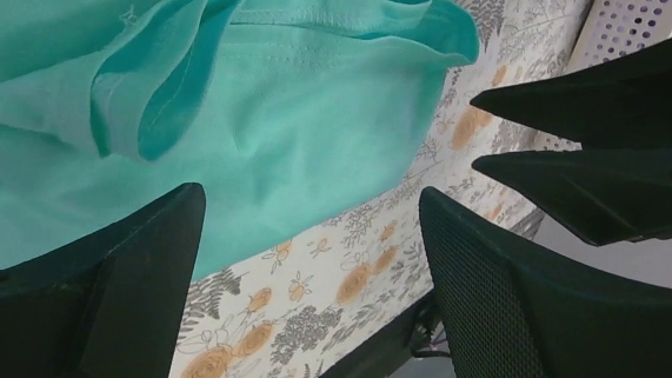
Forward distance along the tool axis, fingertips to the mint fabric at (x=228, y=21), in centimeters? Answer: 5.2 centimeters
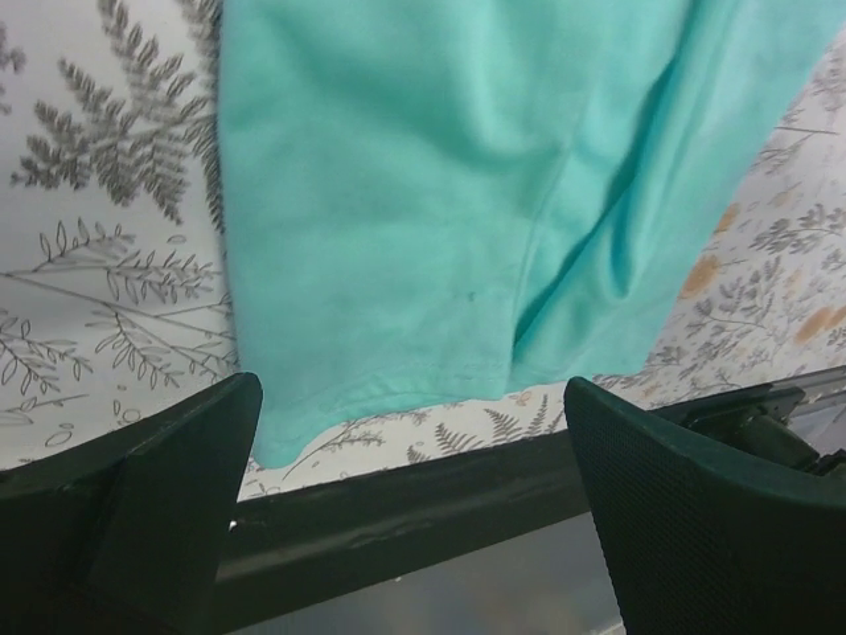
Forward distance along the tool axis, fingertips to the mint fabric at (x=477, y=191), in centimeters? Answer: 7.8 centimeters
